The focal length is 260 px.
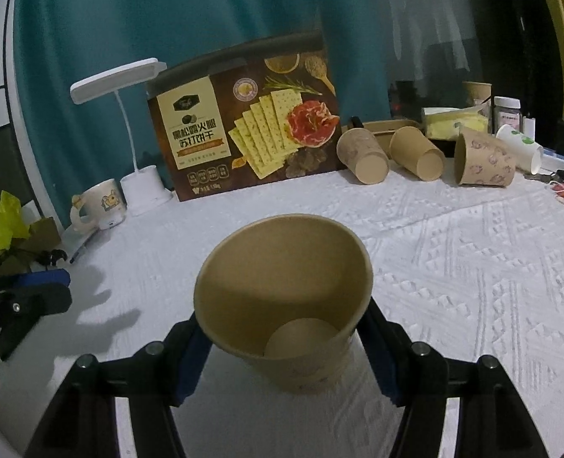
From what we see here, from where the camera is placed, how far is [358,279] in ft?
0.340

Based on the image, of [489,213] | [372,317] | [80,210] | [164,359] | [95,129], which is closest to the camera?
[164,359]

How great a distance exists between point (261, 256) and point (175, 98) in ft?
1.279

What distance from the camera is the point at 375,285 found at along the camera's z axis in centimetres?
19.1

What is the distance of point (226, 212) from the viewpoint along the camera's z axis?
383 mm

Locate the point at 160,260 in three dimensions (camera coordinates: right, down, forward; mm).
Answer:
(-156, 40, 301)

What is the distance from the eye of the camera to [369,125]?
48.5cm

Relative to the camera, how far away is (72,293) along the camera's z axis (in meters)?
0.268

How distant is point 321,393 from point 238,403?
51 mm

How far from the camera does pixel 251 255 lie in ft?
0.428

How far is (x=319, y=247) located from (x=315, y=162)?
13.21 inches

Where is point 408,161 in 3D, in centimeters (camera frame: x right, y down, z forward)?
(18.4, -9.9, 33.4)

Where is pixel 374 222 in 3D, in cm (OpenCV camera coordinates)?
(10.1, -0.7, 26.9)

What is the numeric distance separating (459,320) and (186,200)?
0.474m

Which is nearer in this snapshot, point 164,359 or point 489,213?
point 164,359

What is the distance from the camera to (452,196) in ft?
0.906

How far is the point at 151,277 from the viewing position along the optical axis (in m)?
0.269

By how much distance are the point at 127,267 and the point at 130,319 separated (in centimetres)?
11.5

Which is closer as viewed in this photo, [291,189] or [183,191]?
[291,189]

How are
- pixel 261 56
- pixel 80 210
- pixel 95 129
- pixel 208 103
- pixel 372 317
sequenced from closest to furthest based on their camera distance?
pixel 372 317
pixel 261 56
pixel 208 103
pixel 80 210
pixel 95 129

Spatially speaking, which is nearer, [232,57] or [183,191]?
[232,57]

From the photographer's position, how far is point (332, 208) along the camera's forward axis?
1.051 feet

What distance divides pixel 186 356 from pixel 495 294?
206 mm
